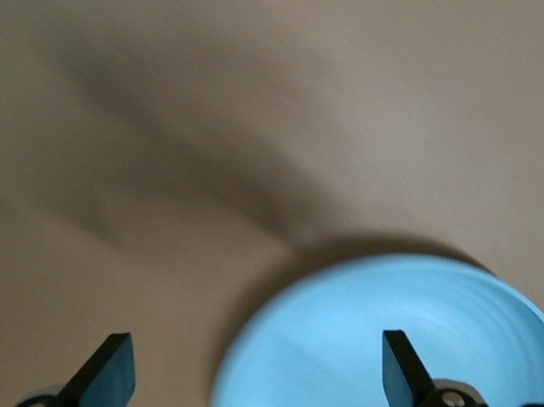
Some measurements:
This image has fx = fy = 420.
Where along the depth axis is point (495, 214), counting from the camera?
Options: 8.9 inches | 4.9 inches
8.9 inches
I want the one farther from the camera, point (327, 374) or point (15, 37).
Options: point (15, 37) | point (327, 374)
point (327, 374)
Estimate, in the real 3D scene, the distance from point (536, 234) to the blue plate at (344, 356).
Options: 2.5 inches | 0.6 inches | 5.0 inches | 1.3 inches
5.0 inches
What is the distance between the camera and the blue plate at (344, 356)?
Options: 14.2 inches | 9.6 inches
9.6 inches
